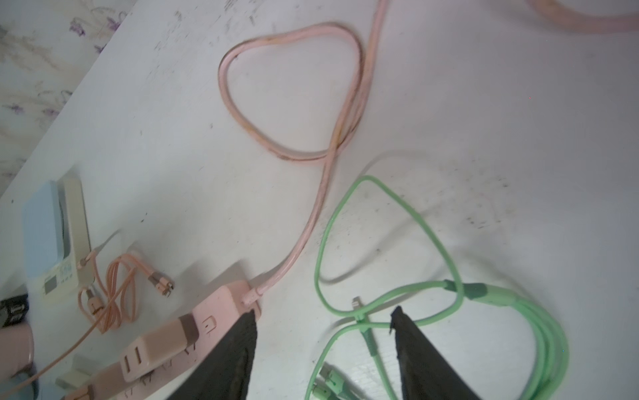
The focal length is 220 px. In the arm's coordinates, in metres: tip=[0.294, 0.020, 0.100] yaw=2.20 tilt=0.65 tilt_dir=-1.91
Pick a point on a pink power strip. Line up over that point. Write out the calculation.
Pink power strip: pixel (218, 311)
Spot straight below the gripper: (370, 272)
Offset right in the image ≈ -0.140 m
Offset up in the image ≈ -0.044 m
Image right, in the arm's axes = (cos(yaw), sin(yaw)) = (cos(2.20), sin(2.20)) = (-0.589, 0.808)
Image up, in the arm's axes = (-sin(yaw), cos(yaw)) = (-0.808, -0.589)
Move = offset right × image right + offset up × image up = -0.140 × (-0.589, 0.808) + (-0.044) × (-0.808, -0.589) = (0.118, -0.087) m
Target = tip + move = (0.294, 0.020) + (0.118, -0.087) = (0.412, -0.067) m
Length of the move = √(0.118² + (-0.087)²) = 0.147 m
Lined up to begin with (within 0.02 m)? 0.147 ≥ 0.02, so no
